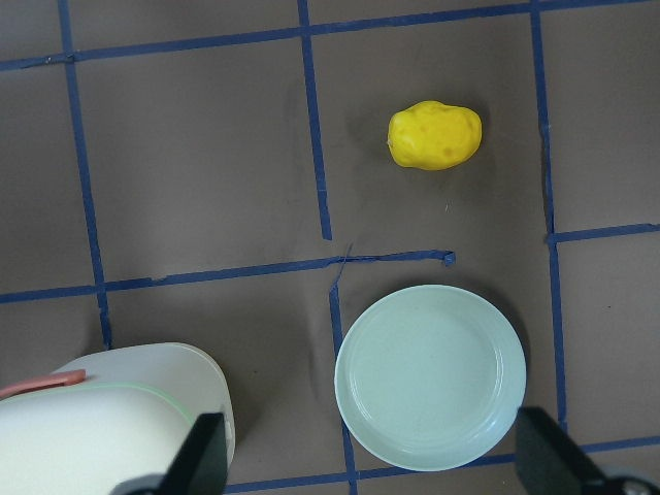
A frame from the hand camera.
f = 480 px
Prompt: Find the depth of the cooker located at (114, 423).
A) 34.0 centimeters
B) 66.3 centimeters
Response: A

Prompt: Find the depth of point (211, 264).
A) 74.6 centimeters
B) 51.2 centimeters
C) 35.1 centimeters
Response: B

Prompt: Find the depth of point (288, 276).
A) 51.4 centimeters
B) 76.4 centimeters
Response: A

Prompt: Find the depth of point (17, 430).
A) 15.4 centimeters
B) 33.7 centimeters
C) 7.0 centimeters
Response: B

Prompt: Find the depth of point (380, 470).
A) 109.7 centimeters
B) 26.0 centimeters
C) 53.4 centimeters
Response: C

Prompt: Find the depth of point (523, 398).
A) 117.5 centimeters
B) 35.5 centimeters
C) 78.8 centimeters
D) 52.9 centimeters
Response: D

